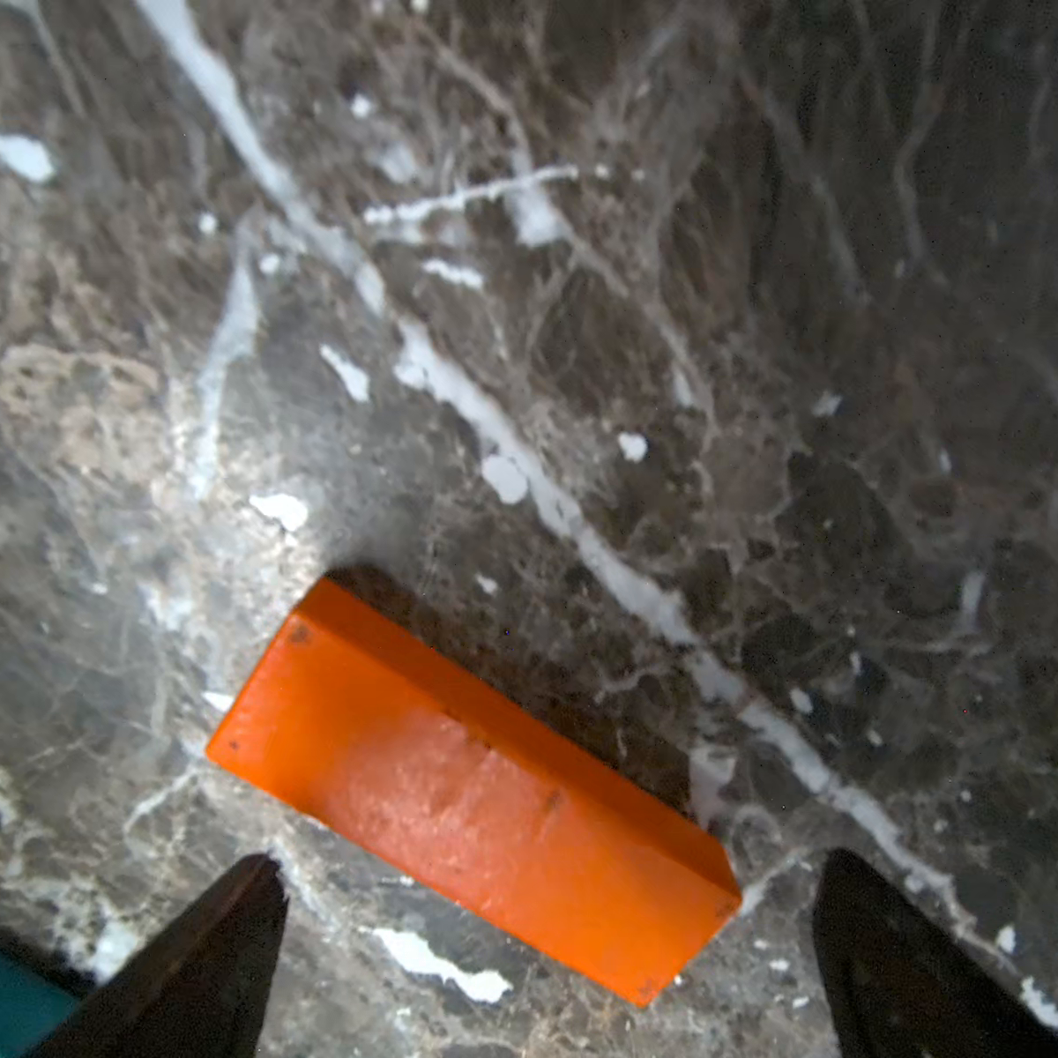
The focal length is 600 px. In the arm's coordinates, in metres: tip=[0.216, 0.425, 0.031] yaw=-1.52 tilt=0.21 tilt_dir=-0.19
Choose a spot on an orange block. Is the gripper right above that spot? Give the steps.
Orange block: pixel (479, 796)
Going straight down, the gripper lands at: (540, 857)
Error right in the picture ≈ -0.009 m
Error up in the picture ≈ 0.010 m
Picture right, in the arm's axes = (cos(yaw), sin(yaw)) = (cos(-1.52), sin(-1.52)) = (0.051, -0.999)
Picture up, in the arm's axes = (-sin(yaw), cos(yaw)) = (0.999, 0.051)
Move = error right × picture right + error up × picture up = -0.009 × (0.051, -0.999) + 0.010 × (0.999, 0.051) = (0.010, 0.010) m
New position = tip + move = (0.216, 0.425) + (0.010, 0.010) = (0.226, 0.435) m
Distance to move = √(0.010² + 0.010²) = 0.014 m
Lined up (within 0.02 m)? 0.014 < 0.02, so yes
